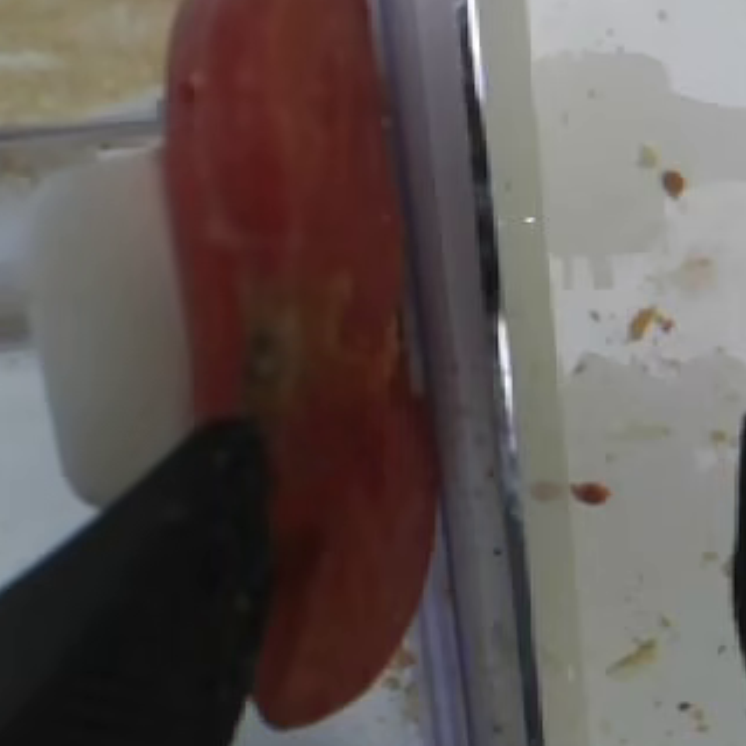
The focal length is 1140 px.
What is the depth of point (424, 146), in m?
0.177
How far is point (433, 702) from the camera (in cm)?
20.5
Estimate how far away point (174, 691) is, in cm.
9.1
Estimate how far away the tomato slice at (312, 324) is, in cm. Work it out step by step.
Real size ≈ 2.6 cm
Opposite edges: (190, 341), (401, 313)
Size in pixels = √((401 - 190)² + (341 - 313)²) = 213 px
Depth = focal length · real size / size in pixels = 1140 · 2.6 / 213 = 13.9 cm
